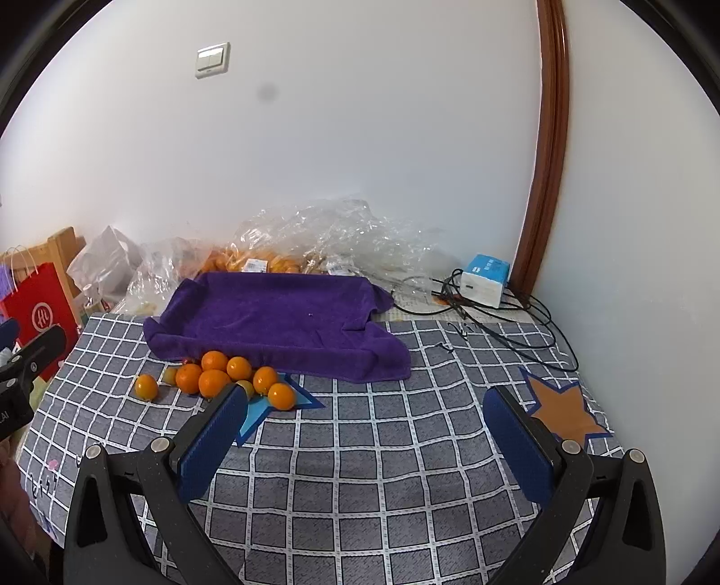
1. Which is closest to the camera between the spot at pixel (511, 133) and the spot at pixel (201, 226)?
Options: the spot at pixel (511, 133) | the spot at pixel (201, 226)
the spot at pixel (511, 133)
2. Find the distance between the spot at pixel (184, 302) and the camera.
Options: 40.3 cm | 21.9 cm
40.3 cm
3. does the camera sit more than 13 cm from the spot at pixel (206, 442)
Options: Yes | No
No
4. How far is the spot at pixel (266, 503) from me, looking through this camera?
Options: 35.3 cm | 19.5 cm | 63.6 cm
19.5 cm
